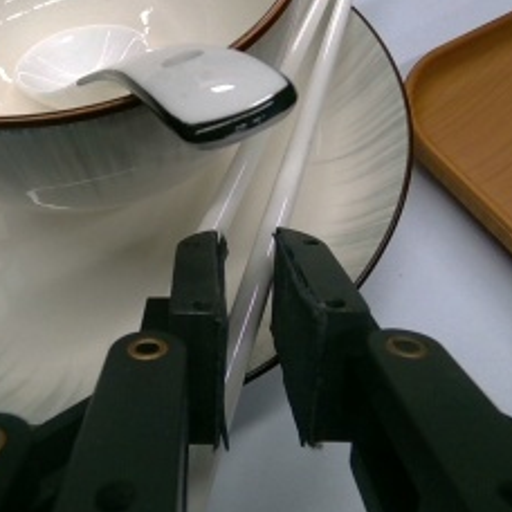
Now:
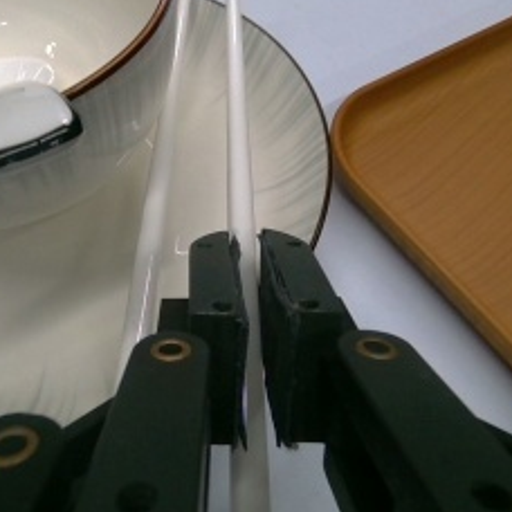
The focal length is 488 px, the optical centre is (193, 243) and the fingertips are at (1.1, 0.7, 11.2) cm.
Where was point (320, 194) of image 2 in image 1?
[397, 166]
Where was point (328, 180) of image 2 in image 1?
[409, 156]
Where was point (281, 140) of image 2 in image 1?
[354, 103]
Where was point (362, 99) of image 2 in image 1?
[436, 62]
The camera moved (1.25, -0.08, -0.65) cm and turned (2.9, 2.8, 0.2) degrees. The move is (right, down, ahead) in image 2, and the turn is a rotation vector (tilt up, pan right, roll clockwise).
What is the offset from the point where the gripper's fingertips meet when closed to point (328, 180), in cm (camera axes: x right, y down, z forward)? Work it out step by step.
In image 1: (409, 156)
Lens distortion: small
Corrected for the turn = (409, 156) rotated by (-2.9, -2.8, -0.2) degrees = (379, 182)
Parallax in x = 379 - 328 = 51 px
Pixels from centre = 379 - 193 = 186 px
Depth = (focal length * move right - pixels from centre * move ahead) / parallax = (488 * 1.25 - 186 * (-0.65)) / 51 = (610 - (-120.9)) / 51 = 730.9 / 51 = 14.3 cm
Right of the camera = (x - centre x) * depth / focal length = (328 - 193) * 14.3 / 488 = 4.0 cm
Down from the camera = (y - centre y) * depth / focal length = (180 - 243) * 14.3 / 488 = -1.8 cm
From the fingertips = (right, down, depth) - fingertips = (4.0, -1.8, 14.3) - (1.1, 0.7, 11.2) = (2.9, -2.5, 3.1) cm
Between the fingers? no
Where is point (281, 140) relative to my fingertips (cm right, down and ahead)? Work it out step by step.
In image 1: (354, 103)
Lens distortion: small
Corrected for the turn = (354, 103) rotated by (-2.9, -2.8, -0.2) degrees = (326, 131)
Parallax in x = 326 - 281 = 45 px
Pixels from centre = 326 - 193 = 133 px
Depth = (focal length * move right - pixels from centre * move ahead) / parallax = (488 * 1.25 - 133 * (-0.65)) / 45 = (610 - (-86.45)) / 45 = 696.45 / 45 = 15.5 cm
Right of the camera = (x - centre x) * depth / focal length = (281 - 193) * 15.5 / 488 = 2.8 cm
Down from the camera = (y - centre y) * depth / focal length = (140 - 243) * 15.5 / 488 = -3.3 cm
From the fingertips = (right, down, depth) - fingertips = (2.8, -3.3, 15.5) - (1.1, 0.7, 11.2) = (1.7, -4.0, 4.3) cm
Between the fingers? no
